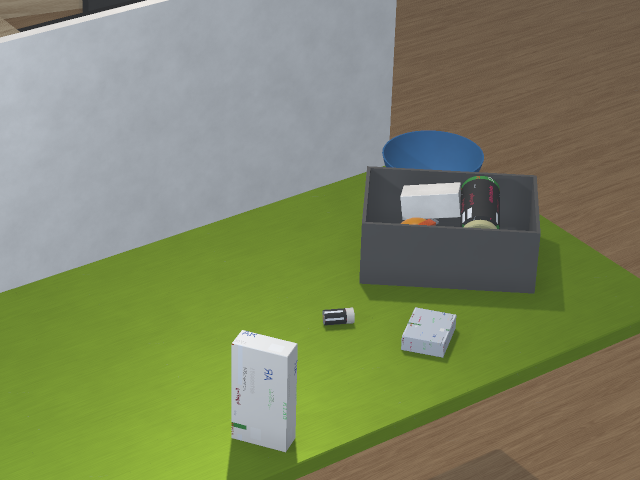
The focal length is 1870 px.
Q1. Given the surface at <401, 177> and the surface at <241, 361>, return the one farther from the camera. Reply in plain English.
A1. The surface at <401, 177> is further away.

Q2. Given the box at pixel <428, 332> and the surface at <447, 135>, return the one farther from the camera. Reply in plain English.
A2. The surface at <447, 135> is further away.

Q3. Given the jar at pixel <480, 203> and the surface at <445, 124>, return the one farther from the camera. Reply in plain English.
A3. The surface at <445, 124> is further away.

